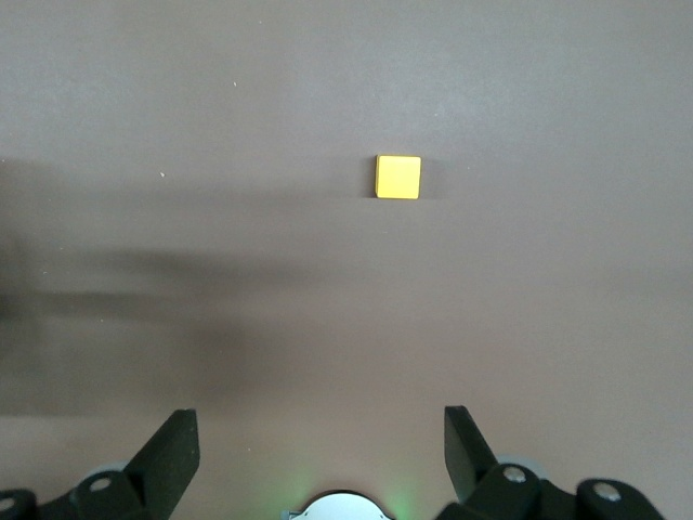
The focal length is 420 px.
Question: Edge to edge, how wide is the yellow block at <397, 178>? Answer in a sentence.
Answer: I'd estimate 5.7 cm.

